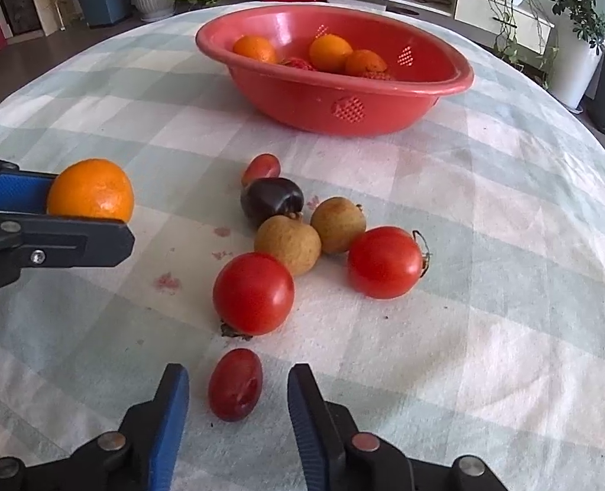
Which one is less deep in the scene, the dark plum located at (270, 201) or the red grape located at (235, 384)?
red grape

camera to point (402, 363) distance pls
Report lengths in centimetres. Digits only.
14.2

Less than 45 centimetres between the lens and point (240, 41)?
yes

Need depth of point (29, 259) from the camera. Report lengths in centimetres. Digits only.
8.9

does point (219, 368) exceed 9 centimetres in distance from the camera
yes

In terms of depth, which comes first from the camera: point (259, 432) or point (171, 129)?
point (259, 432)

